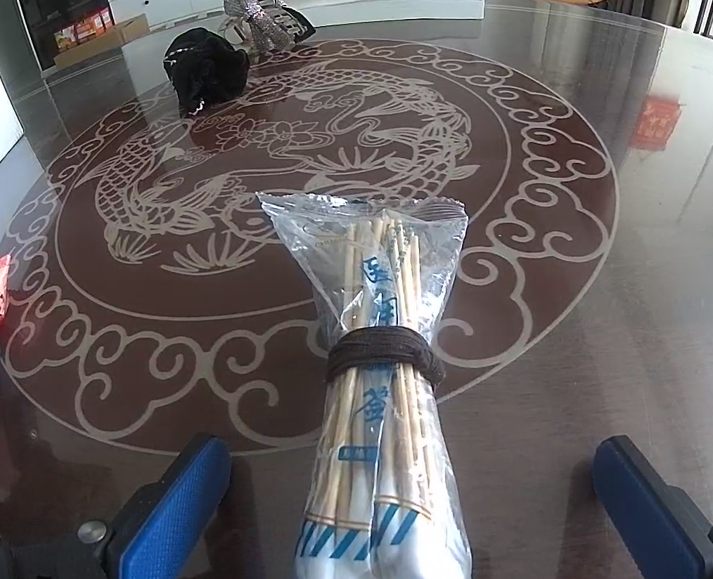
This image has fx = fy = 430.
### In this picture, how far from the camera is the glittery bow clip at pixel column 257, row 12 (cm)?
29.4 cm

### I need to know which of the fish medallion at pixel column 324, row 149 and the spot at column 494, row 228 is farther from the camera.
the fish medallion at pixel column 324, row 149

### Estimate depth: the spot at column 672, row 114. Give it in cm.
23.6 cm

